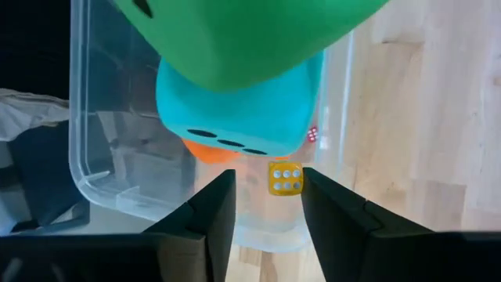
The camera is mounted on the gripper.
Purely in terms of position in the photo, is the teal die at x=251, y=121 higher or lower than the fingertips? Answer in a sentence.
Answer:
The teal die at x=251, y=121 is higher in the photo.
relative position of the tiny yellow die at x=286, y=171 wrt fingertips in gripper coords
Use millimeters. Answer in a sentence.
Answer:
Head 5 mm to the right, 6 mm up and 0 mm back.
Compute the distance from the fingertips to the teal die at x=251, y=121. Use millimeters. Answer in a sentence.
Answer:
I estimate 32 mm.
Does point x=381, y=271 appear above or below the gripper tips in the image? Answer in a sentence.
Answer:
Point x=381, y=271 appears below the gripper tips in the image.
